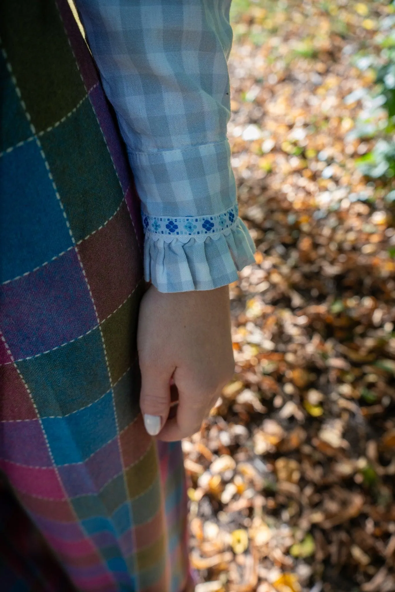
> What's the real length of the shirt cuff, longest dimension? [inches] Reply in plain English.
I'd put the shirt cuff at 3.9 inches.
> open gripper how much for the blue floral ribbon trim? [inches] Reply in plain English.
Just about 0.7 inches.
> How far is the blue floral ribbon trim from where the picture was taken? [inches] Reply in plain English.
The blue floral ribbon trim sits about 28.0 inches away.
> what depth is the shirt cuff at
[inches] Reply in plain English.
Roughly 28.2 inches from the viewpoint.
